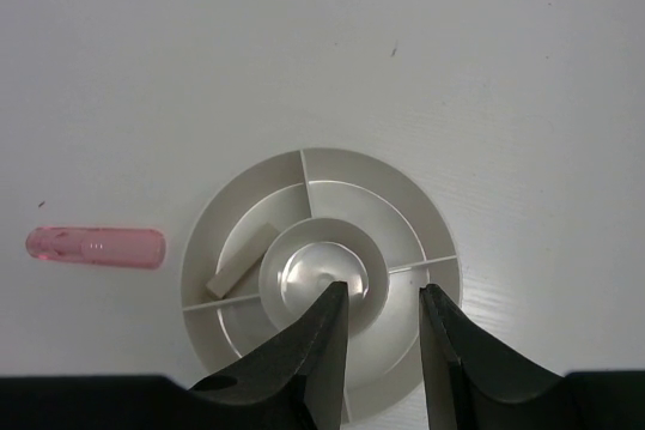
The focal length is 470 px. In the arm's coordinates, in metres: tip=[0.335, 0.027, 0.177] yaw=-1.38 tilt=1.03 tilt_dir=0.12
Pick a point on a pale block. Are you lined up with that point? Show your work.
Pale block: at (236, 266)
Spot straight below the gripper: (364, 298)
Gap right in the image ≈ -0.067 m
Gap up in the image ≈ 0.018 m
Image right, in the arm's axes = (cos(yaw), sin(yaw)) = (cos(-1.38), sin(-1.38)) = (0.190, -0.982)
Image up, in the arm's axes = (-sin(yaw), cos(yaw)) = (0.982, 0.190)
Move = gap right × image right + gap up × image up = -0.067 × (0.190, -0.982) + 0.018 × (0.982, 0.190) = (0.005, 0.069) m
Target = tip + move = (0.335, 0.027) + (0.005, 0.069) = (0.340, 0.096) m
Distance to move = √(0.005² + 0.069²) = 0.069 m
Lined up (within 0.02 m)? 0.069 ≥ 0.02, so no
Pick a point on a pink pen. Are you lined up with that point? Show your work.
Pink pen: at (95, 248)
Spot straight below the gripper: (364, 298)
Gap right in the image ≈ -0.174 m
Gap up in the image ≈ 0.035 m
Image right, in the arm's axes = (cos(yaw), sin(yaw)) = (cos(-1.38), sin(-1.38)) = (0.190, -0.982)
Image up, in the arm's axes = (-sin(yaw), cos(yaw)) = (0.982, 0.190)
Move = gap right × image right + gap up × image up = -0.174 × (0.190, -0.982) + 0.035 × (0.982, 0.190) = (0.001, 0.178) m
Target = tip + move = (0.335, 0.027) + (0.001, 0.178) = (0.336, 0.205) m
Distance to move = √(0.001² + 0.178²) = 0.178 m
Lined up (within 0.02 m)? 0.178 ≥ 0.02, so no
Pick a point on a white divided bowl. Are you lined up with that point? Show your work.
White divided bowl: at (395, 177)
Spot straight below the gripper: (364, 298)
Gap right in the image ≈ 0.019 m
Gap up in the image ≈ 0.068 m
Image right, in the arm's axes = (cos(yaw), sin(yaw)) = (cos(-1.38), sin(-1.38)) = (0.190, -0.982)
Image up, in the arm's axes = (-sin(yaw), cos(yaw)) = (0.982, 0.190)
Move = gap right × image right + gap up × image up = 0.019 × (0.190, -0.982) + 0.068 × (0.982, 0.190) = (0.070, -0.006) m
Target = tip + move = (0.335, 0.027) + (0.070, -0.006) = (0.405, 0.021) m
Distance to move = √(0.070² + (-0.006)²) = 0.070 m
Lined up (within 0.02 m)? 0.070 ≥ 0.02, so no
